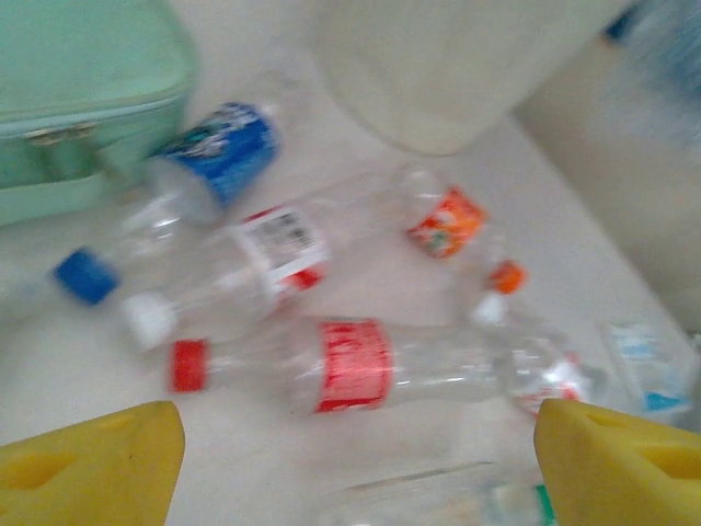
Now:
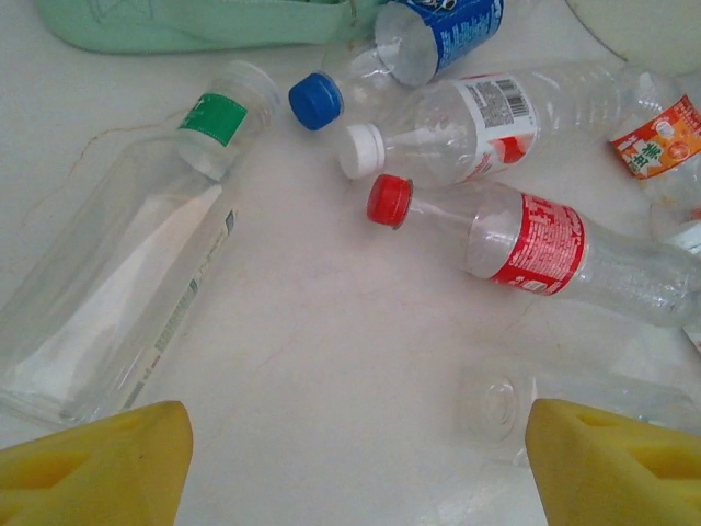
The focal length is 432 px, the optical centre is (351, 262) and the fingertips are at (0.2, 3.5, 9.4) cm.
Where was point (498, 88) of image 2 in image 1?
[281, 224]
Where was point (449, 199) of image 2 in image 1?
[253, 347]
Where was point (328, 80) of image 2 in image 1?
[92, 256]
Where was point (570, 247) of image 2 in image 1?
[379, 363]
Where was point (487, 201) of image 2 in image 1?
[291, 341]
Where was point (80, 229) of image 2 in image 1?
out of view
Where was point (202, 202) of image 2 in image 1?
out of view
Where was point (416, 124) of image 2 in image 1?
[201, 281]
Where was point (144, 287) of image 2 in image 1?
out of view
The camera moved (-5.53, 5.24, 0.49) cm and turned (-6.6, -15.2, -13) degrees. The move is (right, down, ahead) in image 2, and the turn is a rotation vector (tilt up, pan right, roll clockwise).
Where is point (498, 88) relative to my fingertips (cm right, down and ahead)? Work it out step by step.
In image 1: (281, 224)
Lens distortion: small
Without the rotation = (281, 224) rotated by (6.6, 15.2, 13) degrees = (412, 172)
Shift in x = 412 − 498 = -86 px
Pixels from centre = 412 − 351 = 61 px
Depth = (focal length × move right − pixels from centre × move ahead) ÷ shift = (432 × (-5.53) − 61 × 0.49) ÷ (-86) = (-2388.96 − 29.89) ÷ (-86) = -2418.85 ÷ (-86) = 28.1 cm
Right of the camera ≈ 9.7 cm
Down from the camera ≈ -11.4 cm
Offset = (right, down, depth) − fingertips = (9.7, -11.4, 28.1) − (0.2, 3.5, 9.4) = (9.5, -14.9, 18.7) cm
Would the fingertips close on that exact spot? no
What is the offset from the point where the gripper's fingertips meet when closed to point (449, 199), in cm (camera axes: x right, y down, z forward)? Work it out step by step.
In image 1: (253, 347)
Lens distortion: small
Without the rotation = (253, 347) rotated by (6.6, 15.2, 13) degrees = (359, 284)
Shift in x = 359 − 449 = -90 px
Pixels from centre = 359 − 351 = 8 px
Depth = (focal length × move right − pixels from centre × move ahead) ÷ shift = (432 × (-5.53) − 8 × 0.49) ÷ (-90) = (-2388.96 − 3.92) ÷ (-90) = -2392.88 ÷ (-90) = 26.6 cm
Right of the camera = (x − centre x) × depth ÷ focal length = (449 − 351) × 26.6 ÷ 432 = 6.0 cm
Down from the camera = (y − centre y) × depth ÷ focal length = (199 − 262) × 26.6 ÷ 432 = -3.9 cm
Offset = (right, down, depth) − fingertips = (6.0, -3.9, 26.6) − (0.2, 3.5, 9.4) = (5.8, -7.4, 17.2) cm
Would the fingertips close on that exact spot? no
